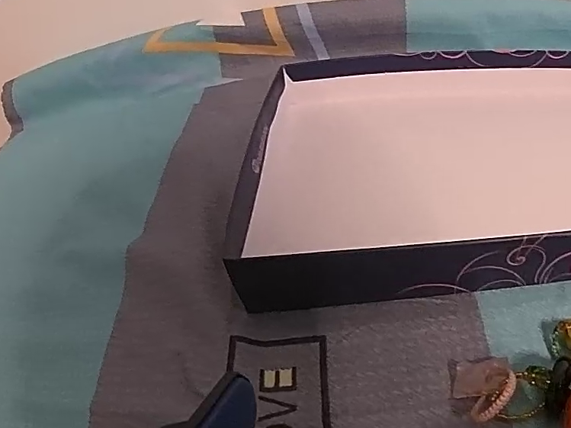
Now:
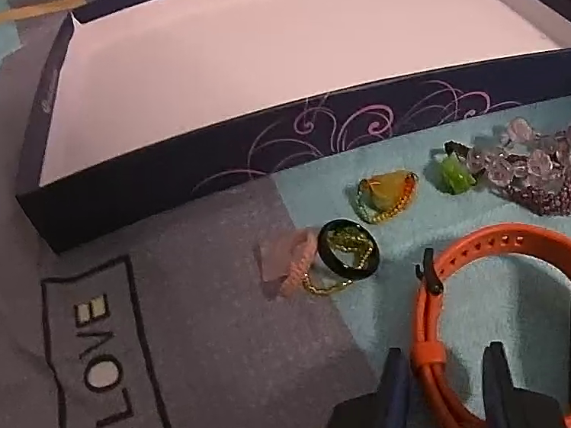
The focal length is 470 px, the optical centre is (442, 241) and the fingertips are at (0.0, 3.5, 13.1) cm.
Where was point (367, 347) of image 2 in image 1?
out of view
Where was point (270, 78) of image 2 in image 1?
[480, 190]
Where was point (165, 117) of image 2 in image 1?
[375, 207]
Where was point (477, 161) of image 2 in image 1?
out of view
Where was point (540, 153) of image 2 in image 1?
out of view
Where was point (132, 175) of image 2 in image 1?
[344, 270]
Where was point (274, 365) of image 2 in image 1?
out of view
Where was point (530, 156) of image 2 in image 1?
out of view
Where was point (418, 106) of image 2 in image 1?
out of view
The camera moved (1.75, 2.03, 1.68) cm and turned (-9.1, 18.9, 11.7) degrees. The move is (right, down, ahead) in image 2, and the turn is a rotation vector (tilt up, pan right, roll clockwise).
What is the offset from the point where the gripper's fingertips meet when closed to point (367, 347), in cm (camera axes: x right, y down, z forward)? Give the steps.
In image 1: out of view, so can't triangulate
Depth by eye ≈ 13.8 cm
Right of the camera = (x − centre x) × depth / focal length = (367 − 442) × 13.8 / 470 = -2.2 cm
Down from the camera = (y − centre y) × depth / focal length = (347 − 241) × 13.8 / 470 = 3.1 cm
Offset = (right, down, depth) − fingertips = (-2.2, 3.1, 13.8) − (0.0, 3.5, 13.1) = (-2.2, -0.4, 0.7) cm
Between the fingers? maybe
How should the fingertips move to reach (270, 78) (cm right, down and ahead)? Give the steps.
In image 1: (480, 190)
Lens distortion: too large to triangulate
Depth by eye ≈ 21.1 cm
Right of the camera ≈ -8.5 cm
Down from the camera ≈ -8.0 cm
Offset = (right, down, depth) − fingertips = (-8.5, -8.0, 21.1) − (0.0, 3.5, 13.1) = (-8.5, -11.5, 8.0) cm
Between the fingers? no
